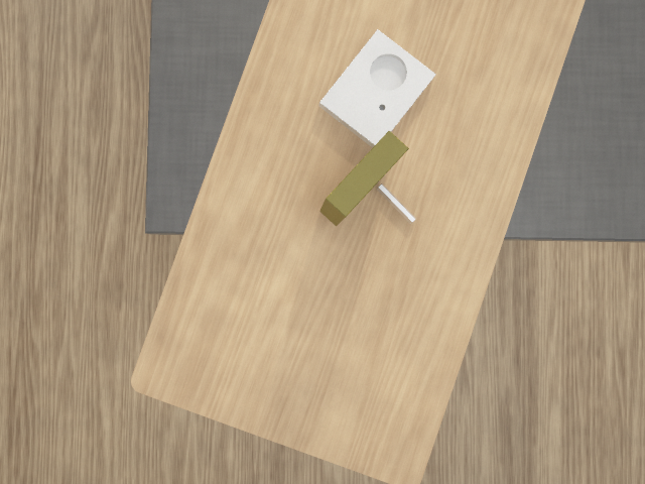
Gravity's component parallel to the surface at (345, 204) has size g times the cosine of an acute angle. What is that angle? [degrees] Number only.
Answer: 90
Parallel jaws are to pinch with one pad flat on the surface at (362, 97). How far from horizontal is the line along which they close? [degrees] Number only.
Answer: 90
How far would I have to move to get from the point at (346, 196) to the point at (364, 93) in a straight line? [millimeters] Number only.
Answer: 152
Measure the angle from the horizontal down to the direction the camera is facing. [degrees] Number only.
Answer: 86
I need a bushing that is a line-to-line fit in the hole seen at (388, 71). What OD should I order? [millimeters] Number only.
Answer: 38
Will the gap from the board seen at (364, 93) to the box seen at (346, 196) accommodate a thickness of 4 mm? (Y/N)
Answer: Y
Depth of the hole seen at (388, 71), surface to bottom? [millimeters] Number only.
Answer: 6
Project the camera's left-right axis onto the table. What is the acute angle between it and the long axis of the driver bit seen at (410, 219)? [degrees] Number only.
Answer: 46
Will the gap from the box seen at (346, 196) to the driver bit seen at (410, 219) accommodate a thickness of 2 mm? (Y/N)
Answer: Y
